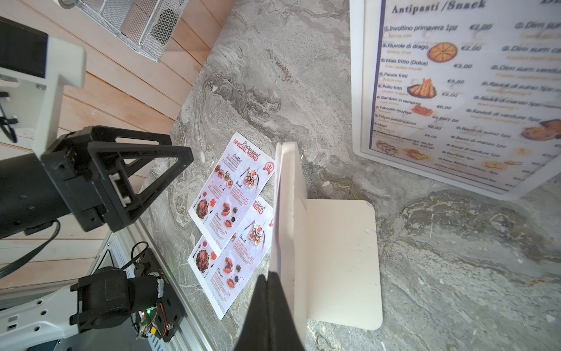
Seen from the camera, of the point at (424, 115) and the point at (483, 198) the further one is the point at (483, 198).
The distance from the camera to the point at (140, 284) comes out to 39.5 centimeters.
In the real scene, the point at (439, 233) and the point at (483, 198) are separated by 5.9 centimeters, point to point.
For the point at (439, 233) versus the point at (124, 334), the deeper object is the point at (124, 334).
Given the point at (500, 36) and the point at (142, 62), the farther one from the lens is the point at (142, 62).
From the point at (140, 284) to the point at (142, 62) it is 49.5 centimeters.
